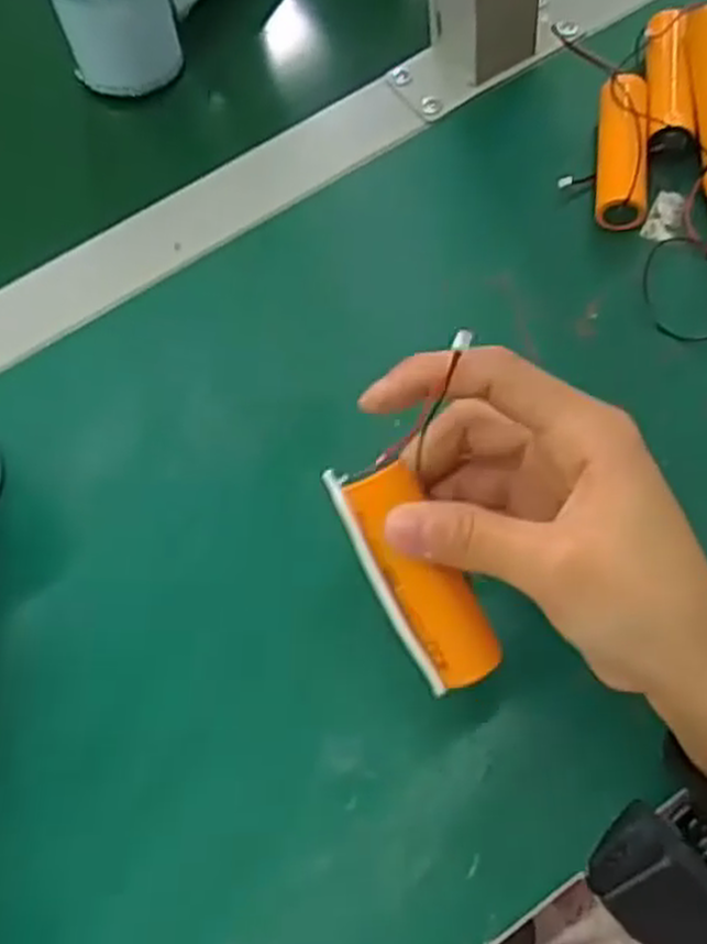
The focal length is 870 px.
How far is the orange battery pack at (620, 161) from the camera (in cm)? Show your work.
Edges: (621, 73), (620, 231)
Actual span ≈ 7.2 cm
Apparent span = √((621 - 620)² + (231 - 73)²) = 158 px
Distance = focal length · actual span / apparent span = 870 · 7.2 / 158 = 39.6 cm
